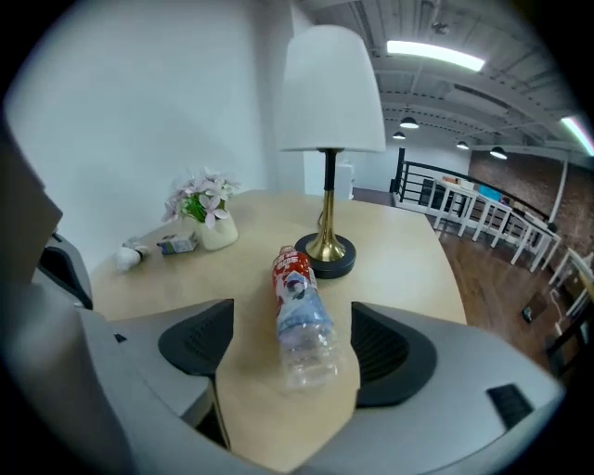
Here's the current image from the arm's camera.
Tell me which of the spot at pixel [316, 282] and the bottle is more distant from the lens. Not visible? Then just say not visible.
the spot at pixel [316, 282]
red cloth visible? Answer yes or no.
no
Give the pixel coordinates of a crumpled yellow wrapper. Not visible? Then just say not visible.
not visible
